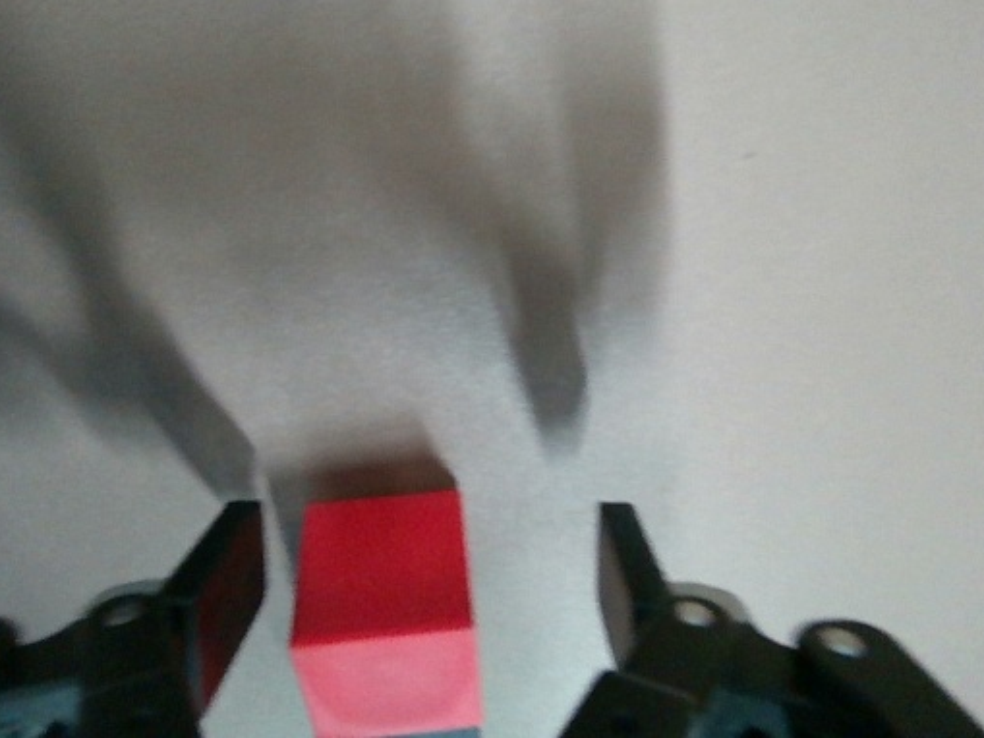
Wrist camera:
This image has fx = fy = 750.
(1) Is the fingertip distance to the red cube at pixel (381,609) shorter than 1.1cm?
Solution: No.
